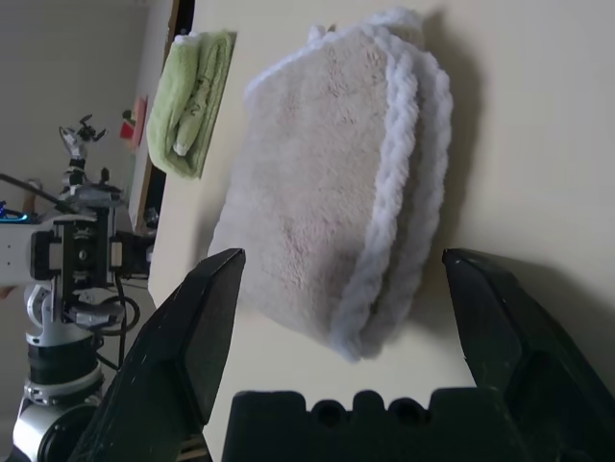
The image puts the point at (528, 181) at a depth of 11.4 cm.
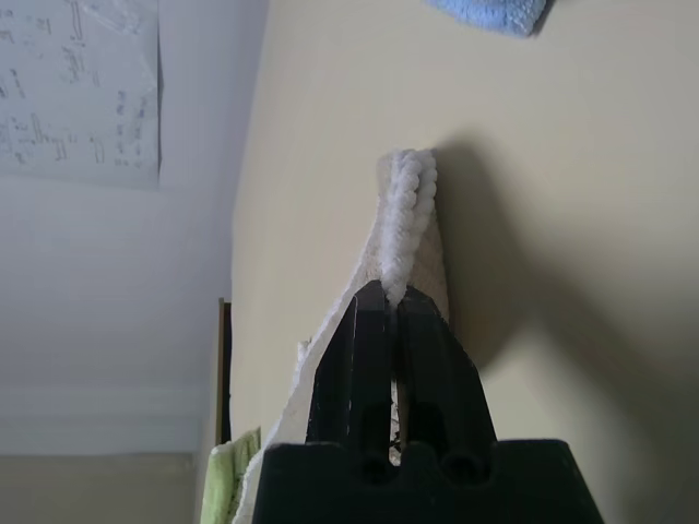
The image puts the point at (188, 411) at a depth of 268.9 cm.
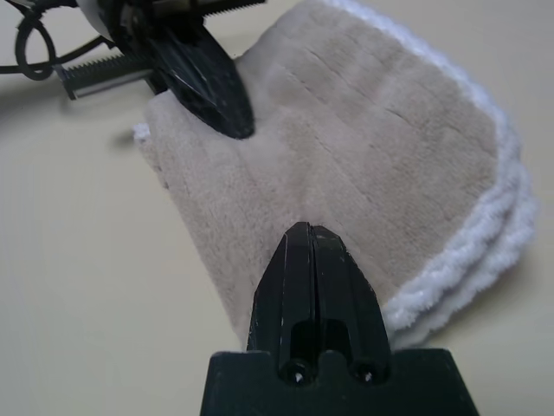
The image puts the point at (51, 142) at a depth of 22.6 cm.
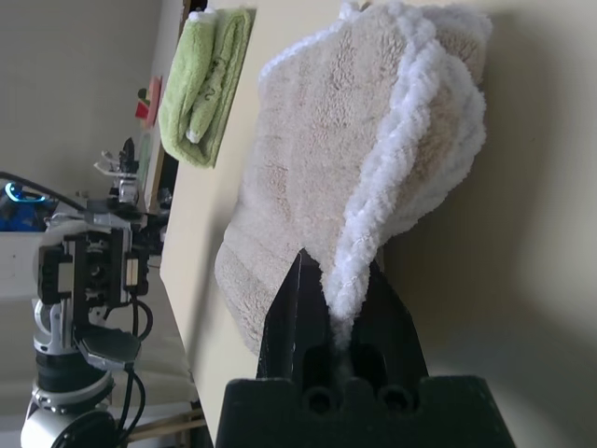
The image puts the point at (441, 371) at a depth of 12.6 cm.
